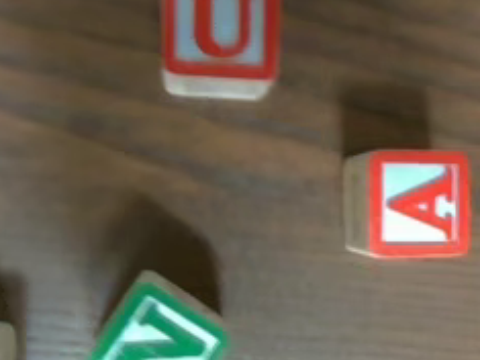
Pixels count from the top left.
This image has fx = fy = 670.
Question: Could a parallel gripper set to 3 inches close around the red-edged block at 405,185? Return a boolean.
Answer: True

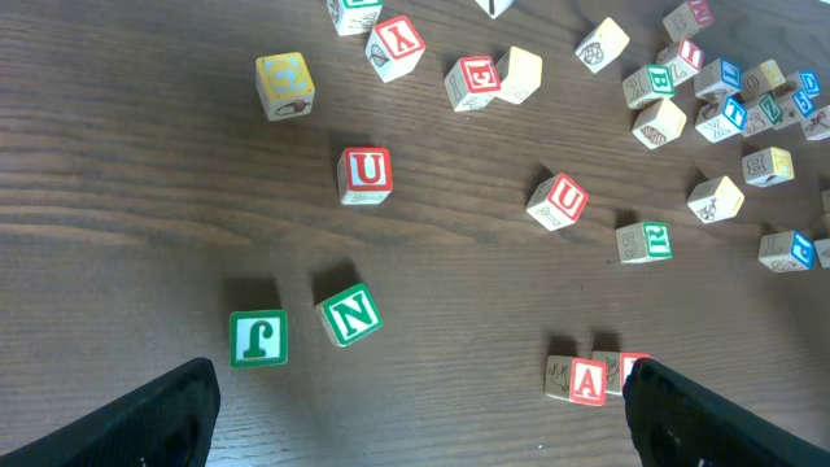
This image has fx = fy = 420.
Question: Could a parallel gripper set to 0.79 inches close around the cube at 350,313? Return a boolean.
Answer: False

